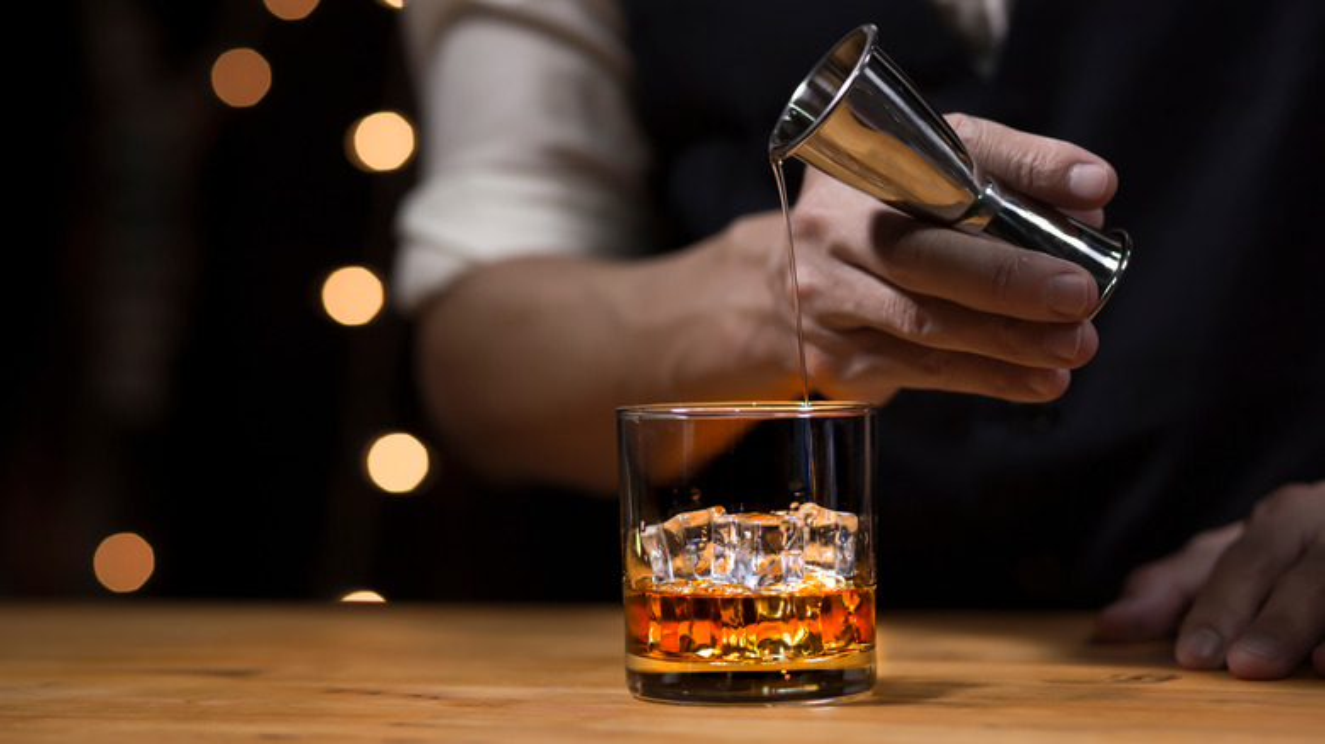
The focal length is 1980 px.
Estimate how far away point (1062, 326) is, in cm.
64.3
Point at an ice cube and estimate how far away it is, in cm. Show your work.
Location: (758, 549)
Edge pixels: (714, 551), (802, 547)
Span in pixels = sqrt((802 - 714)^2 + (551 - 547)^2) = 88 px
Actual span ≈ 2.7 cm
Depth = focal length * actual span / span in pixels = 1980 * 2.7 / 88 = 60.8 cm
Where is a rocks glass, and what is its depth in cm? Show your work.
Location: (746, 549)
Edge pixels: (746, 406), (749, 702)
Span in pixels = sqrt((749 - 746)^2 + (702 - 406)^2) = 296 px
Actual span ≈ 9.0 cm
Depth = focal length * actual span / span in pixels = 1980 * 9.0 / 296 = 60.2 cm
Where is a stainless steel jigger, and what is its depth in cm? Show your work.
Location: (921, 158)
Edge pixels: (799, 87), (1118, 277)
Span in pixels = sqrt((1118 - 799)^2 + (277 - 87)^2) = 371 px
Actual span ≈ 11.4 cm
Depth = focal length * actual span / span in pixels = 1980 * 11.4 / 371 = 60.8 cm
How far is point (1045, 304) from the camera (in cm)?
62.4
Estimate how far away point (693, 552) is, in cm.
60.3
